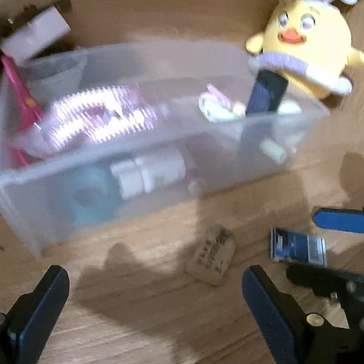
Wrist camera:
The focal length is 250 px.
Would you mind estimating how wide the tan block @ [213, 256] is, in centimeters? 2.6
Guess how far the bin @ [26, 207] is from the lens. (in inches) 4.6
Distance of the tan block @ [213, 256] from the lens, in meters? 0.154
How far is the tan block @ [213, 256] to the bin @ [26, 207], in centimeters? 11.5
